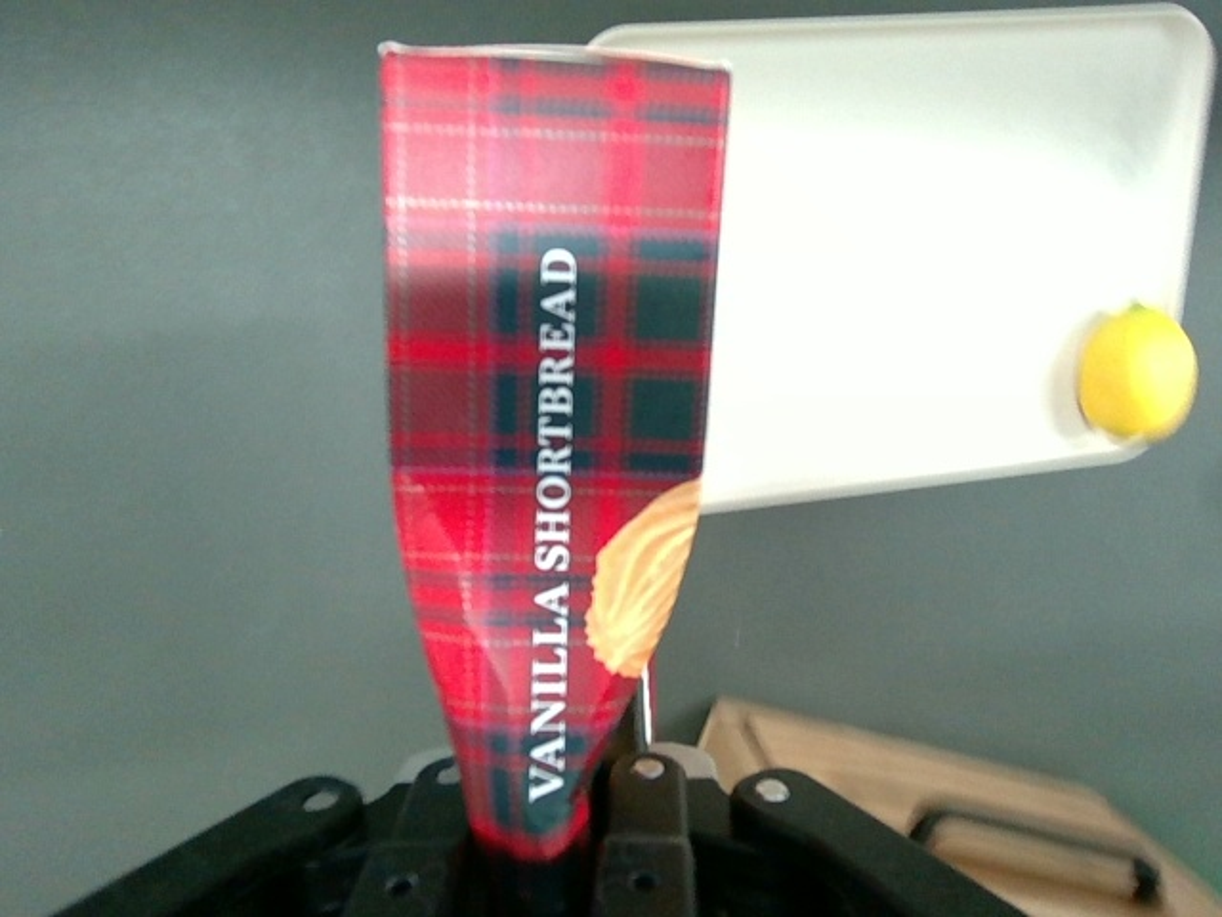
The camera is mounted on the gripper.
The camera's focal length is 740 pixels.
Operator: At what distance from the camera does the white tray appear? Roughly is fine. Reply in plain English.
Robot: Looking through the camera, the white tray is about 17 inches away.
